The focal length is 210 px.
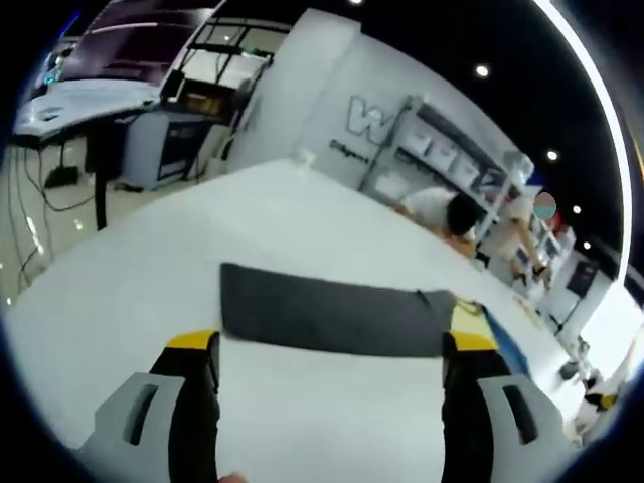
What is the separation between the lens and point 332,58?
66.74 inches
